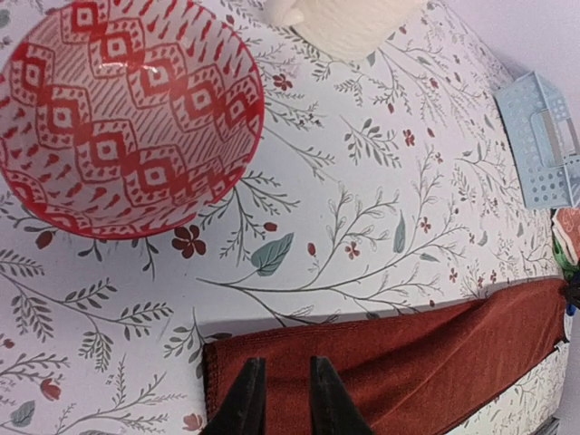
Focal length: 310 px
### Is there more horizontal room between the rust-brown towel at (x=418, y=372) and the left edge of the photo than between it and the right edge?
Yes.

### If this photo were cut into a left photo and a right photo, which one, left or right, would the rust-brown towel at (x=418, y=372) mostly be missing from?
Left.

